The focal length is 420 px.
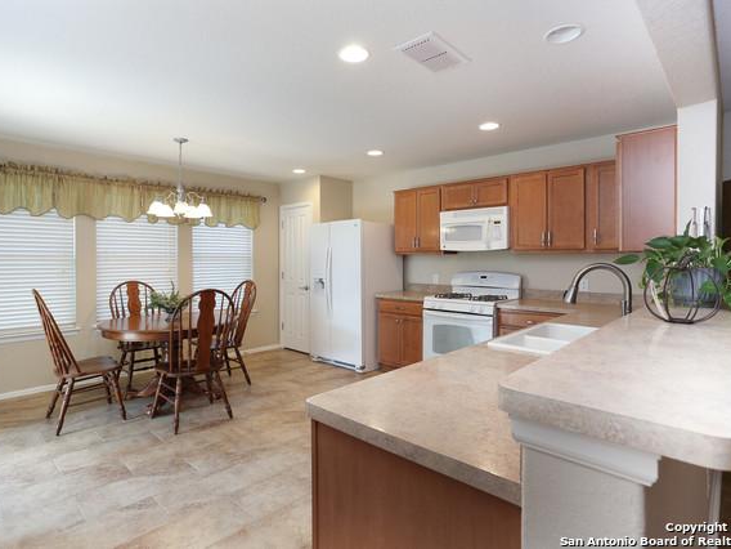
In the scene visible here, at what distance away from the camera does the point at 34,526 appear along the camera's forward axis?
1.99m

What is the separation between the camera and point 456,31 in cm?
207

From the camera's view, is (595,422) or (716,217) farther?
(716,217)

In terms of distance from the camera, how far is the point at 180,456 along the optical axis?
270 centimetres

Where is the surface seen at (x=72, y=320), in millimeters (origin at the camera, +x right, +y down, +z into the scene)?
(-2917, 456, 4098)

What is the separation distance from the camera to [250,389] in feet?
13.3

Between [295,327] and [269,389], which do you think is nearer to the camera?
[269,389]

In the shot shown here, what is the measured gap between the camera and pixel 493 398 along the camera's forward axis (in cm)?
122

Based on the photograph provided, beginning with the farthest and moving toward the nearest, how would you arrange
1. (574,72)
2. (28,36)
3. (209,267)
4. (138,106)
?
1. (209,267)
2. (138,106)
3. (574,72)
4. (28,36)

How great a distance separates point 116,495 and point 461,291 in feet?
11.8

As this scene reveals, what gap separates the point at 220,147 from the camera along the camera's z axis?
408 cm

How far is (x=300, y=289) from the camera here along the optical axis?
18.5 ft

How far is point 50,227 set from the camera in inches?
156

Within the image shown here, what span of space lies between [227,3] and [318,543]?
210 cm

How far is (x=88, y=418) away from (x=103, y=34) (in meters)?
2.80

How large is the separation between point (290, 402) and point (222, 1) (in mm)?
2999

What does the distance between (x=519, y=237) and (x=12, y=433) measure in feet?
14.7

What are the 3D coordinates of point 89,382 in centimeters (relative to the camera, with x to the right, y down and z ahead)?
(-280, 109, 418)

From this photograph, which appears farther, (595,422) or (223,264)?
(223,264)

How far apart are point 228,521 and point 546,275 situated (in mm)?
3500

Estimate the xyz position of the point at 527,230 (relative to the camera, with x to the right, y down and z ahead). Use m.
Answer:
(1.53, -0.42, 4.03)

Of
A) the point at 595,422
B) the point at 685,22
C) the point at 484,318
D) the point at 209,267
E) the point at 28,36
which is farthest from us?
the point at 209,267

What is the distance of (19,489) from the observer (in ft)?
7.56
